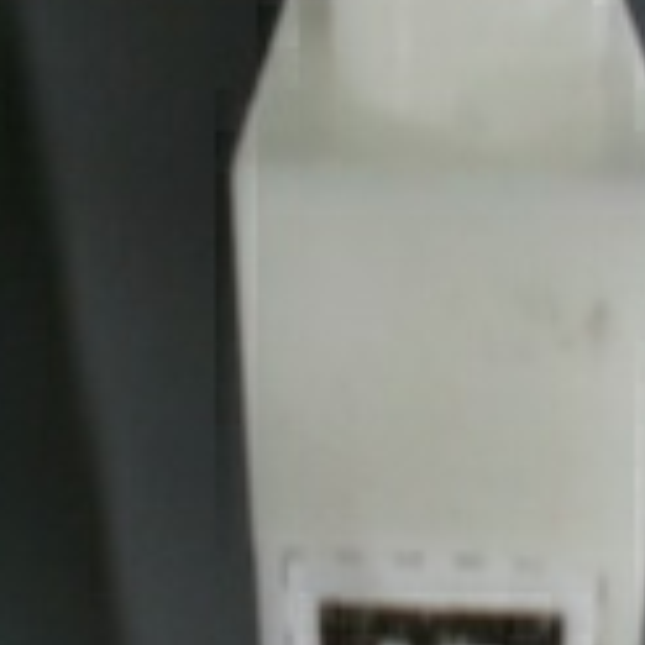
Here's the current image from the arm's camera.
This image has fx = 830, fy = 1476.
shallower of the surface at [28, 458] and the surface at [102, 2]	surface at [102, 2]
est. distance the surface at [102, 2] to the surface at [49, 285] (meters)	0.03
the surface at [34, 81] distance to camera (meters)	0.14
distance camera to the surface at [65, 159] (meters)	0.14
